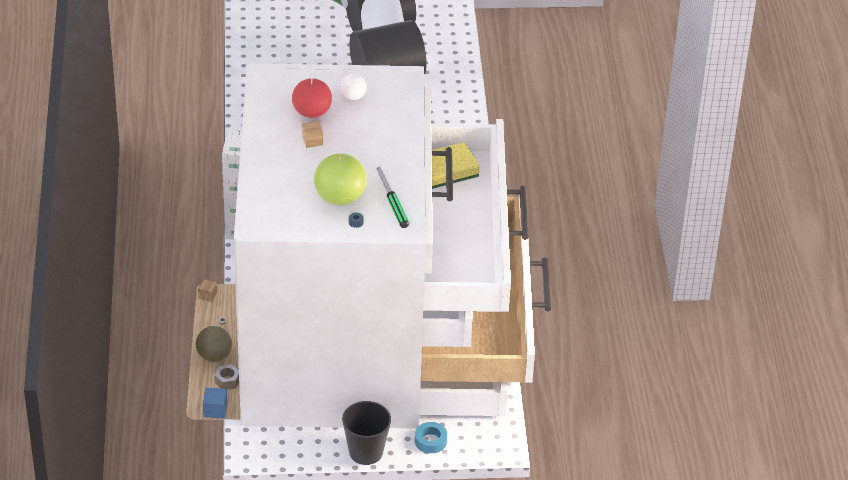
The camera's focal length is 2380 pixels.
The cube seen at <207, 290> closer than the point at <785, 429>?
Yes
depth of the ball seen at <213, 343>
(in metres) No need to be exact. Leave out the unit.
4.1
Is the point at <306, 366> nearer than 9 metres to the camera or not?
Yes
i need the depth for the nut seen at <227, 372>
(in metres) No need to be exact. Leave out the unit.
4.1
